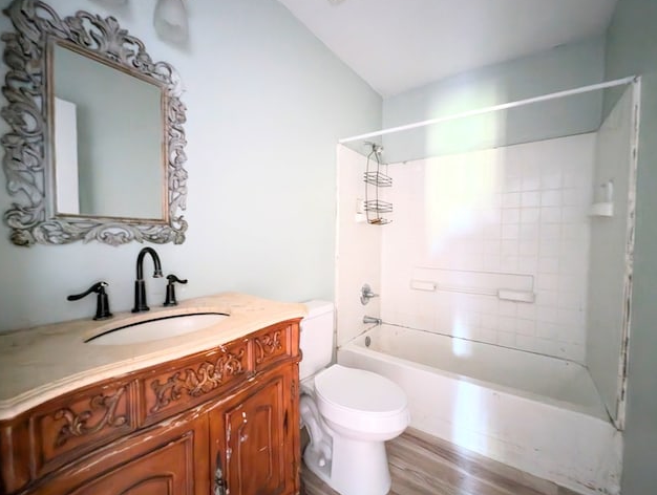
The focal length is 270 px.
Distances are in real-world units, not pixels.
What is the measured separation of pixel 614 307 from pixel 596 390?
23.0 inches

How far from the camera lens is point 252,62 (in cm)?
147

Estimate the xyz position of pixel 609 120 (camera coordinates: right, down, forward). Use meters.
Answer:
(1.67, -0.76, 1.60)

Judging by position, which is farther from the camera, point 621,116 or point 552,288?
point 552,288

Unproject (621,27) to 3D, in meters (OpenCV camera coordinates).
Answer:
(1.61, -1.20, 1.47)

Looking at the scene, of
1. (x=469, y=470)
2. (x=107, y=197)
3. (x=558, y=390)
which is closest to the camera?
(x=107, y=197)

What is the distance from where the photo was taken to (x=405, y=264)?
262 centimetres

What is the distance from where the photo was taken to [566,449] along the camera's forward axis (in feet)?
4.59

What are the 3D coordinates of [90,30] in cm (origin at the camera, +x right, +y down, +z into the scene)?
(-81, -74, 93)

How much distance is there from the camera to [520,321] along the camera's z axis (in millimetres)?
2109

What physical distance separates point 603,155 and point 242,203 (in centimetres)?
220

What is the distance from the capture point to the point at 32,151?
839 millimetres

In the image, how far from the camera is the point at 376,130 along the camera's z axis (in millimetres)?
2634

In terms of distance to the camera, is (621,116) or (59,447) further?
(621,116)

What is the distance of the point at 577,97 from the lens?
1.90 metres

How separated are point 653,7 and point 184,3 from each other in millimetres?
1958

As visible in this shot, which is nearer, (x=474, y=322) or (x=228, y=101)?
(x=228, y=101)

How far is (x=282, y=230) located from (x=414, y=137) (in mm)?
1690

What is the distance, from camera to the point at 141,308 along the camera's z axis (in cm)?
102

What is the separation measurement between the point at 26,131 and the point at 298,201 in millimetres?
1193

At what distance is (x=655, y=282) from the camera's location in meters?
1.05

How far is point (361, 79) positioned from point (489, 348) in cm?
250

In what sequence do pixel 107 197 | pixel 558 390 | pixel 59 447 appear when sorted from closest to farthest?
pixel 59 447 → pixel 107 197 → pixel 558 390
